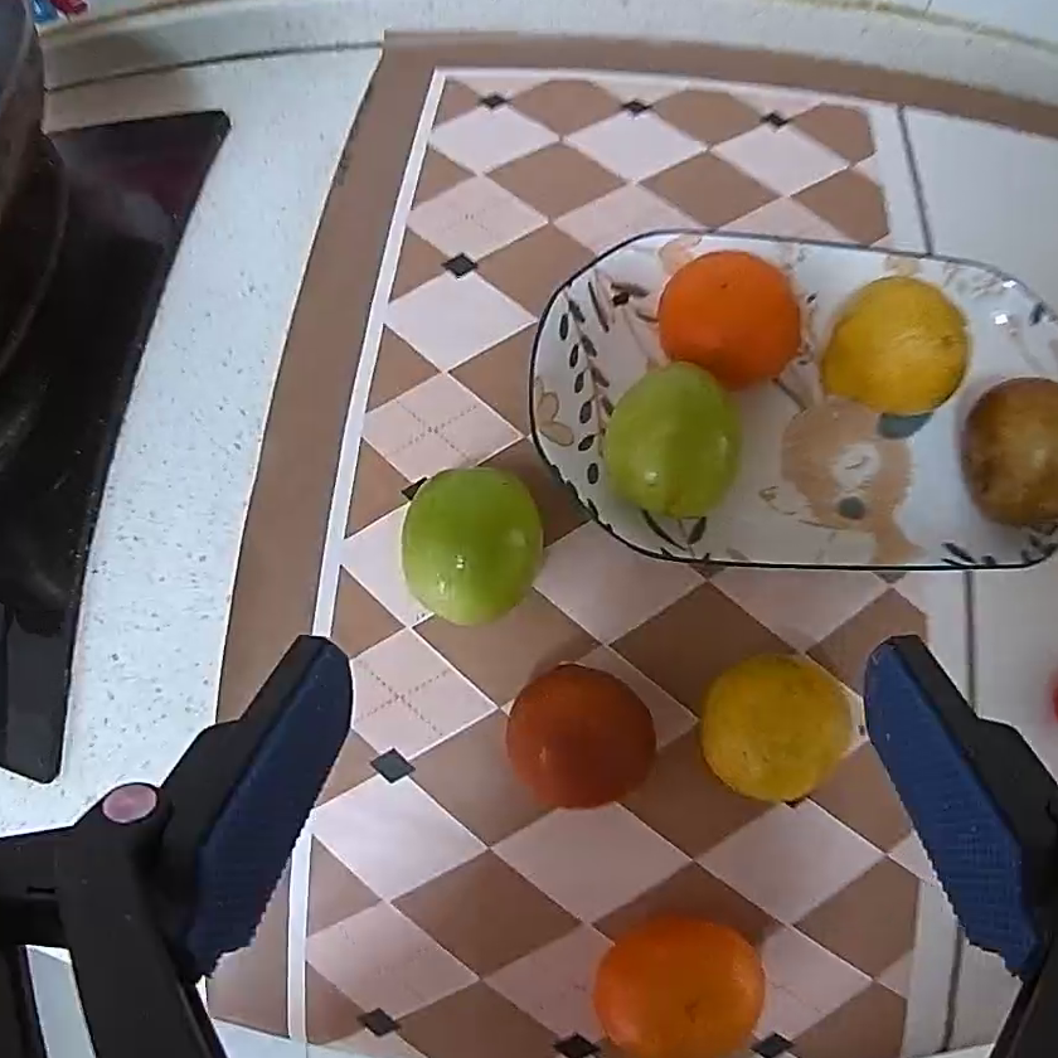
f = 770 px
Suppose a robot drags the orange located at <727, 312> a little to the right. Relative to the image, is that toward the centre or away from the centre? away from the centre
If you had to point to where the patterned plate located at <839, 483> is, would you point left or right of centre? right
A horizontal line sweeps down the photo from the top edge. Which of the green fruit located at <469, 529> or the orange located at <727, 312> does it touch first? the orange
Turning the picture a quarter turn clockwise, is the orange located at <727, 312> then above or below the green fruit located at <469, 529>? below
If you cropped rows off the top of the photo one at a time, which of the green fruit located at <469, 529> or the orange located at <727, 312> would disappear first? the orange
